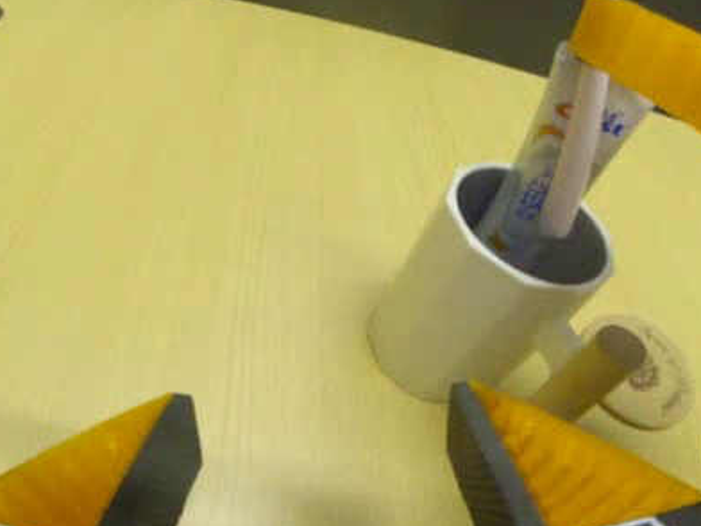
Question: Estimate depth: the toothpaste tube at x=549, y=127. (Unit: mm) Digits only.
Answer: 188

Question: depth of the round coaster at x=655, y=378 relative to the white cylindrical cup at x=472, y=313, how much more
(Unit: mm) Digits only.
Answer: 113

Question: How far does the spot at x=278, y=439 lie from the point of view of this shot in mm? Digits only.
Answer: 244

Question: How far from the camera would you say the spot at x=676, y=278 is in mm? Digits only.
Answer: 423

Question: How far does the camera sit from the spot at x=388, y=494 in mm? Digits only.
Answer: 241

